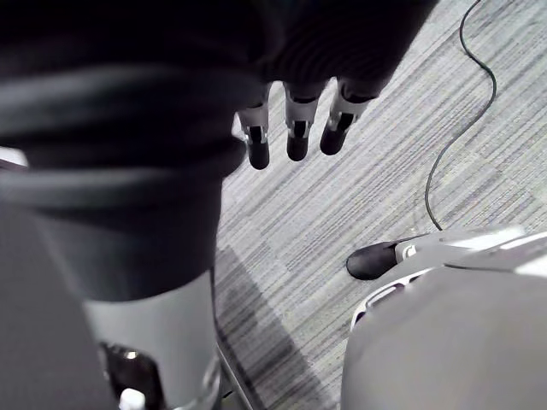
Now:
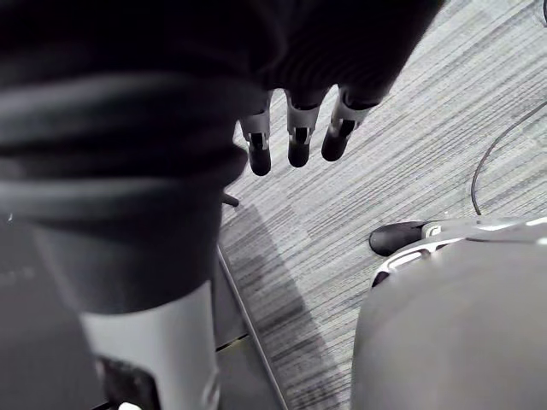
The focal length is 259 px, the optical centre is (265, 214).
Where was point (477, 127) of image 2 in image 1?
[424, 148]
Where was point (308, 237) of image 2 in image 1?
[287, 271]
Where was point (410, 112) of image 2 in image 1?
[363, 141]
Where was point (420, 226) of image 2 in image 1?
[393, 246]
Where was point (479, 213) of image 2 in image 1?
[441, 228]
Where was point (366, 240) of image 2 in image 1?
[343, 266]
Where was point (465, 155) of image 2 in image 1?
[419, 174]
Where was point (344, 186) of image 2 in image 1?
[315, 216]
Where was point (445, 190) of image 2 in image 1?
[408, 209]
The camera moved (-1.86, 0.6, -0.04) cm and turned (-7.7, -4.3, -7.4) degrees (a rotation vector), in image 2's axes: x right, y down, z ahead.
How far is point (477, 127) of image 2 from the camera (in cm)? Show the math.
Match in image 1: (424, 148)
Lens distortion: small
Corrected for the turn = (424, 148) rotated by (7.7, 4.3, 7.4) degrees = (470, 130)
Parallax in x = 470 − 477 = -7 px, too small to triangulate
Depth ≈ 54.4 cm
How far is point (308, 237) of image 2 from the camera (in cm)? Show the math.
Match in image 1: (287, 271)
Lens distortion: small
Corrected for the turn = (287, 271) rotated by (7.7, 4.3, 7.4) degrees = (301, 239)
Parallax in x = 301 − 308 = -7 px, too small to triangulate
Depth ≈ 68.9 cm
